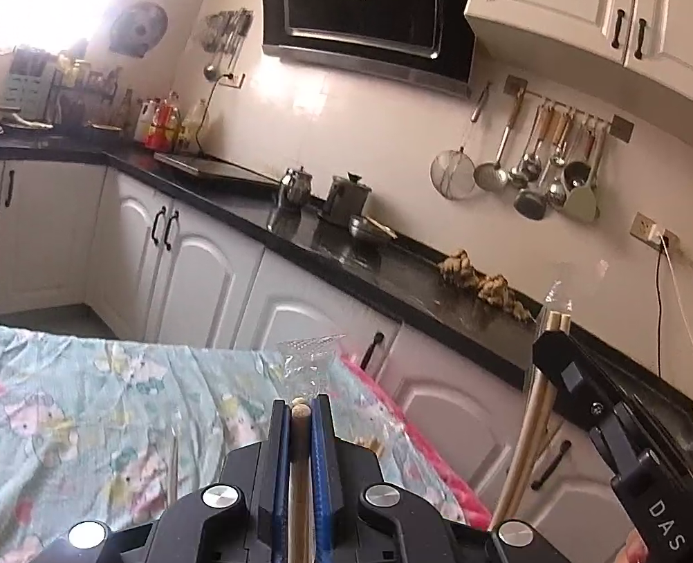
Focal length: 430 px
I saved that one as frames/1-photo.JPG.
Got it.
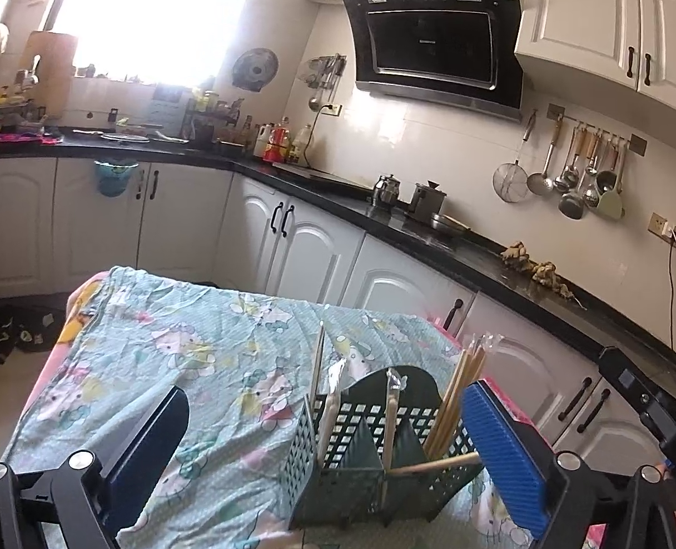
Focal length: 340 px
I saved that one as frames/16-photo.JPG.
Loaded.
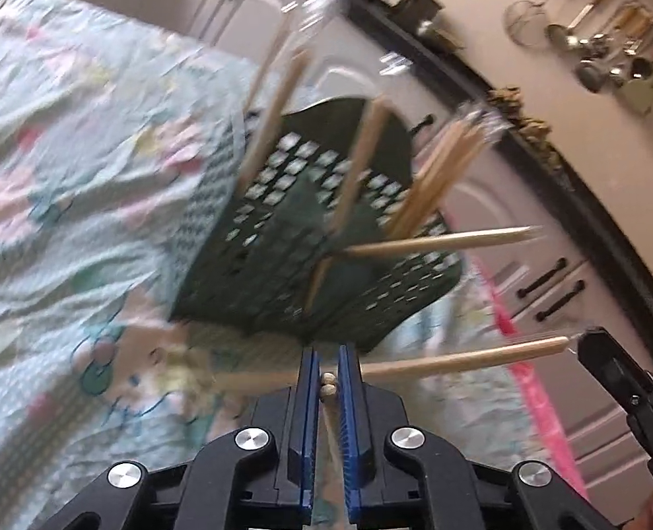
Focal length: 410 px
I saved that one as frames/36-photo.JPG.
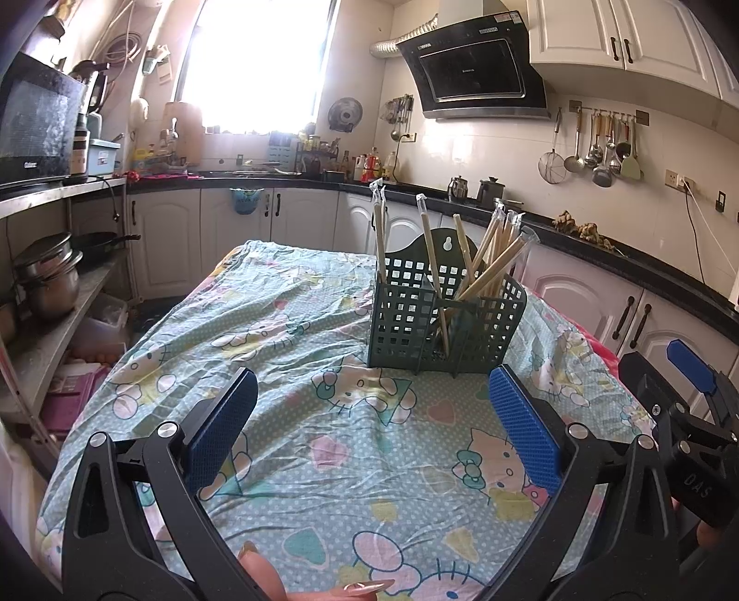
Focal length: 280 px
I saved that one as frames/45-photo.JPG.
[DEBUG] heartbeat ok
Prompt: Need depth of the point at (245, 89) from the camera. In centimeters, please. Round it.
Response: 153

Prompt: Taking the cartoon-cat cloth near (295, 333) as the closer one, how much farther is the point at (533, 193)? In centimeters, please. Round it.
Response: 84

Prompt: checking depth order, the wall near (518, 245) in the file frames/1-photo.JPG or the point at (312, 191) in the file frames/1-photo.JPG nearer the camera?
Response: wall near (518, 245) in the file frames/1-photo.JPG

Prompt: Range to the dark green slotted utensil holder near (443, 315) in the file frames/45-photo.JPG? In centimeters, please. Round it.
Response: 30

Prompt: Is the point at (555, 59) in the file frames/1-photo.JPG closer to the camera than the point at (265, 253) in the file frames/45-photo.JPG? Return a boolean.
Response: false

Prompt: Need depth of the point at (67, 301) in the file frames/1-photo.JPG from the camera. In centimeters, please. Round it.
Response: 144

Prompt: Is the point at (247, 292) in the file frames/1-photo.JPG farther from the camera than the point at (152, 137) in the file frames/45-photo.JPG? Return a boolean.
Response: false

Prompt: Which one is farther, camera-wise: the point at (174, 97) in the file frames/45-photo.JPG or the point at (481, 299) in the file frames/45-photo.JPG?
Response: point at (174, 97) in the file frames/45-photo.JPG

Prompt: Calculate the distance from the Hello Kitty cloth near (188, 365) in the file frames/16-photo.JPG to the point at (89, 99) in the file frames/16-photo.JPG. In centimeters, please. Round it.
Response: 173

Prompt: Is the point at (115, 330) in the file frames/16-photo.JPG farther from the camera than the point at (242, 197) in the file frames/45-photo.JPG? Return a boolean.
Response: false

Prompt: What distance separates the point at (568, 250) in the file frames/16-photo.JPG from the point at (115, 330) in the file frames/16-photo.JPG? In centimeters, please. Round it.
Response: 138

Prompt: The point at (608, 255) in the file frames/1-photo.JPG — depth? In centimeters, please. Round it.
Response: 112

